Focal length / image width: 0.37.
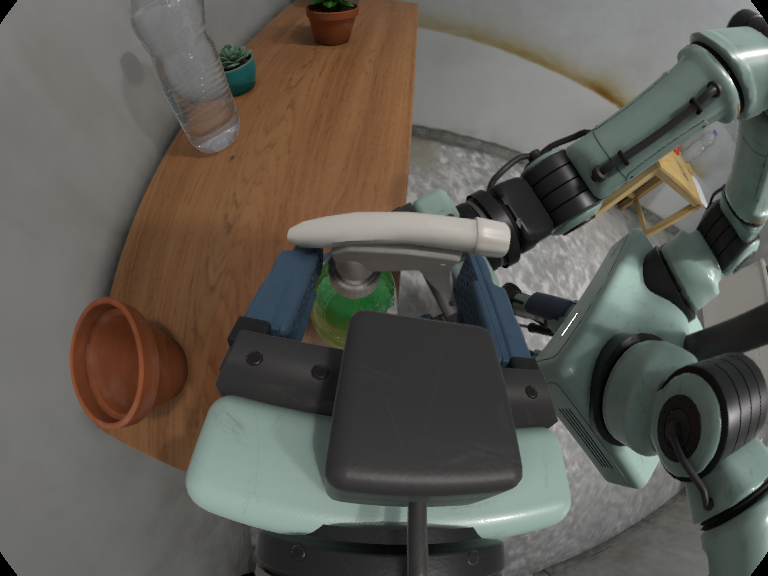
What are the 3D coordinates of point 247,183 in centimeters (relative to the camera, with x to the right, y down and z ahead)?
(-19.0, -14.5, 34.1)

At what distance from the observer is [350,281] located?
141 millimetres

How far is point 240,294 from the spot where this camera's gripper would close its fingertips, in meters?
0.227

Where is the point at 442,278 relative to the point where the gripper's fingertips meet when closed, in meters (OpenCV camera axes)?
(0.023, 0.012, -0.023)

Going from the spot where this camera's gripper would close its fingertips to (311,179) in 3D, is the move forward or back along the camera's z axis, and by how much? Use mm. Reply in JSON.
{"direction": "forward", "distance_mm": 195}

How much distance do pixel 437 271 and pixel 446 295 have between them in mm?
38

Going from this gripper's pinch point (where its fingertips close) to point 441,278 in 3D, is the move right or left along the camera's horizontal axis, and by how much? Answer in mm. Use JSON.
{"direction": "right", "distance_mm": 23}

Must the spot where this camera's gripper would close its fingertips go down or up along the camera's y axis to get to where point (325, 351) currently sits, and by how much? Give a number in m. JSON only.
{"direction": "down", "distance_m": 0.034}

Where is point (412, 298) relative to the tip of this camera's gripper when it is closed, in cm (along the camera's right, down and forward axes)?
(11.5, 6.1, 102.5)

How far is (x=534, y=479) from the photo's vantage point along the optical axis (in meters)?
0.050

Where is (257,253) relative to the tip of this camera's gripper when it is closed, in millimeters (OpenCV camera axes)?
(-159, -25, 159)

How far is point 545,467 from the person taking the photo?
0.172ft

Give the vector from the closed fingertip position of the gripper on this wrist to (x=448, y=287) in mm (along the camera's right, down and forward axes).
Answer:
(29, 16, -11)

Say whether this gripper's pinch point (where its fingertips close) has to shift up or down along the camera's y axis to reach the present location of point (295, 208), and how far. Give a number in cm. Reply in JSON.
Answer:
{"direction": "up", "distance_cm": 8.5}

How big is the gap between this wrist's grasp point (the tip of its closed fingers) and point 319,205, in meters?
0.224

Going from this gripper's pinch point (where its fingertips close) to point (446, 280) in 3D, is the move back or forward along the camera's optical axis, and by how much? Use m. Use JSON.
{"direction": "back", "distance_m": 0.021}

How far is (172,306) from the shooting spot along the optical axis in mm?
285

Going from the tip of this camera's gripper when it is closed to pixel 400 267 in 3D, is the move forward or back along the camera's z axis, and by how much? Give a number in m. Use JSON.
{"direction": "back", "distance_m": 0.037}
